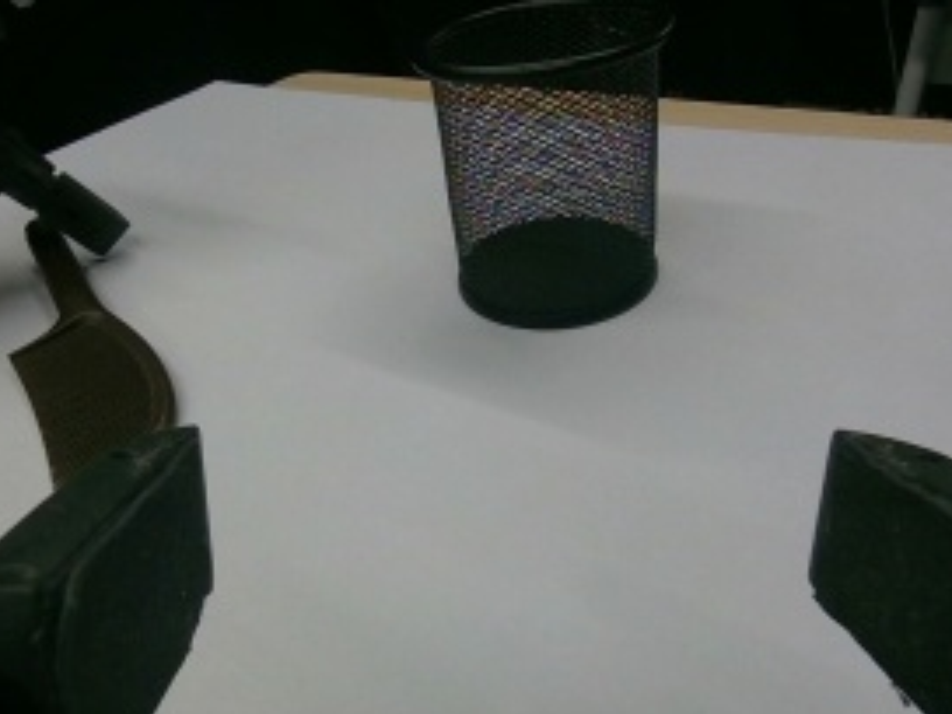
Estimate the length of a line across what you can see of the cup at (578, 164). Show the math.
Physical size ~ 7.5 cm
Edges: (446, 164), (656, 164)
Apparent size = 656 - 446 = 210 px
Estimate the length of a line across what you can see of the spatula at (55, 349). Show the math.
Physical size ~ 5.3 cm
Edges: (12, 365), (124, 326)
Apparent size = sqrt((124 - 12)**2 + (365 - 326)**2) = 119 px
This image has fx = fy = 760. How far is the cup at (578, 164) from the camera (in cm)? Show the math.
Depth = focal length * physical size / apparent size = 760 * 7.5 / 210 = 27.1 cm
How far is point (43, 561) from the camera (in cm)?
6.4
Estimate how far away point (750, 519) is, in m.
0.210
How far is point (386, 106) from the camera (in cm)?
53.2
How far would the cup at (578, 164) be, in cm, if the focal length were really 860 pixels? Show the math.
Depth = focal length * physical size / apparent size = 860 * 7.5 / 210 = 30.7 cm
